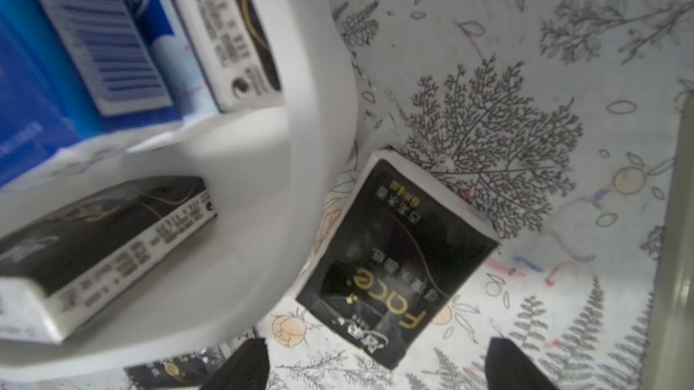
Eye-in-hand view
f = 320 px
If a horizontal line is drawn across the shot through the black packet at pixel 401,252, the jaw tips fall below it.
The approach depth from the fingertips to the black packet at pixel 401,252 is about 0.7 inches.
